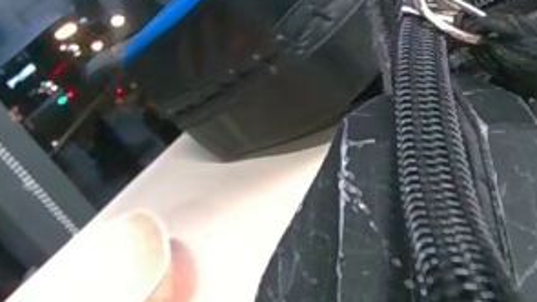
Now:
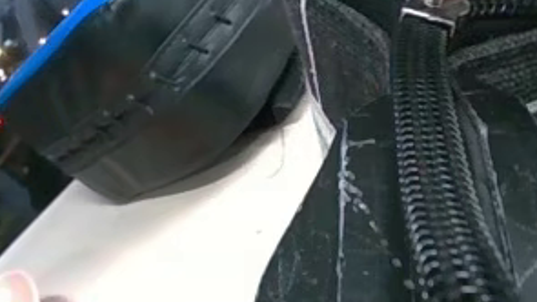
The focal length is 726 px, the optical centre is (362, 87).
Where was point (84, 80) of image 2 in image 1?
[213, 39]
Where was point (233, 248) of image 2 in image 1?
hidden
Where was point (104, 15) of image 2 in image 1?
out of view
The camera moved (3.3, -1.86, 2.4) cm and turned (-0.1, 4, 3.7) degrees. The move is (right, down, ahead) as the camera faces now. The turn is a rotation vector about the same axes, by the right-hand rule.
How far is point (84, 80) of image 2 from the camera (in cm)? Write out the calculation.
In image 1: (213, 39)
Lens distortion: small
Without the rotation = (213, 39) rotated by (0.1, -4, -3.7) degrees = (156, 48)
Disparity in x = 156 - 84 = 72 px
Pixels from centre = 156 - 362 = -206 px
Depth = (focal length * move right - pixels from centre * move ahead) / disparity = (726 * 3.3 - (-206) * 2.4) / 72 = (2395.8 - (-494.4)) / 72 = 2890.2 / 72 = 40.1 cm
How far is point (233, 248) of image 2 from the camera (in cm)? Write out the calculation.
In image 1: hidden, so can't triangulate
Depth ≈ 33.4 cm
